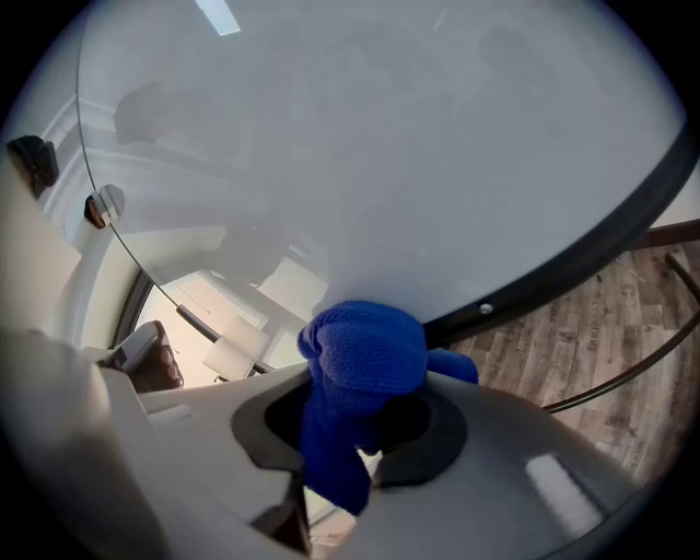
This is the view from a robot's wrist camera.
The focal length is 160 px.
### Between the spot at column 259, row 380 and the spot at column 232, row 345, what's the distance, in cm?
About 33.2 centimeters, straight-line.

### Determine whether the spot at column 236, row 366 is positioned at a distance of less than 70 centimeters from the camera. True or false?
true

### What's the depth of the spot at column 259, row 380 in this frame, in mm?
I'd estimate 75 millimeters.

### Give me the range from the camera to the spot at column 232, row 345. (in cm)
Somewhere near 31.1 centimeters.

